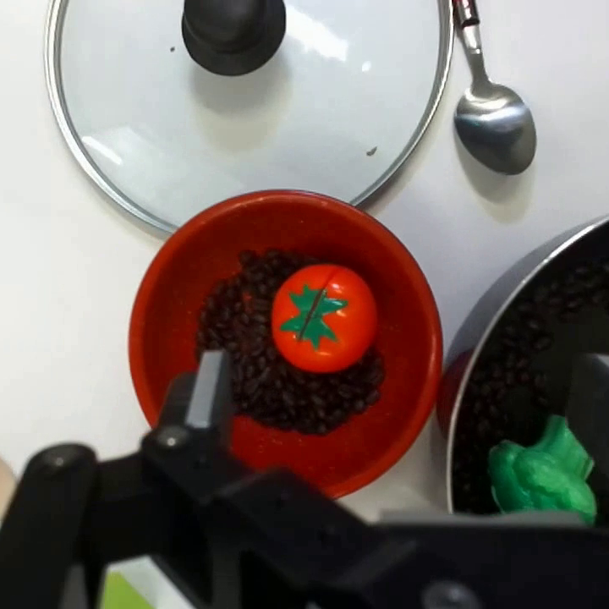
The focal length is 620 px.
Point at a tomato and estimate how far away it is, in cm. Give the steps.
Pixel: (343, 334)
Endpoints: (323, 264), (323, 373)
Apparent size = 373 - 264 = 109 px
Physical size ~ 5.8 cm
Distance = focal length * physical size / apparent size = 620 * 5.8 / 109 = 33.0 cm
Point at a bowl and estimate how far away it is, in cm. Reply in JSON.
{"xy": [167, 321], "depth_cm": 35.4}
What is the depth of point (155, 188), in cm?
38.7
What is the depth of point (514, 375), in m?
0.354
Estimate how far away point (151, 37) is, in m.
0.387
